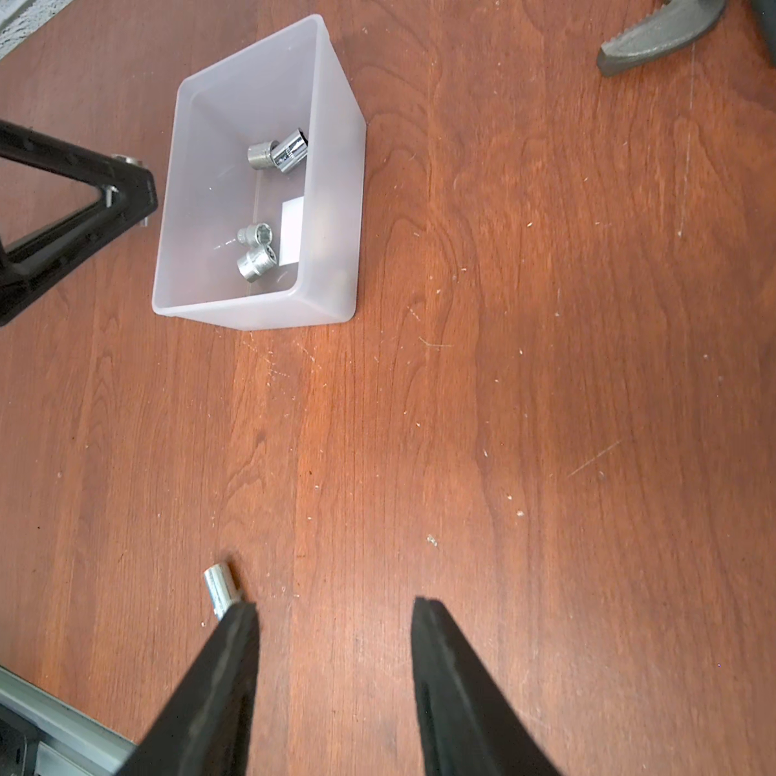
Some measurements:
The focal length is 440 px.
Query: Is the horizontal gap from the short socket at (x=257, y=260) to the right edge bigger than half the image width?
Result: Yes
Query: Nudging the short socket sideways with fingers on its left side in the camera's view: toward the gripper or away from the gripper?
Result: Toward the gripper
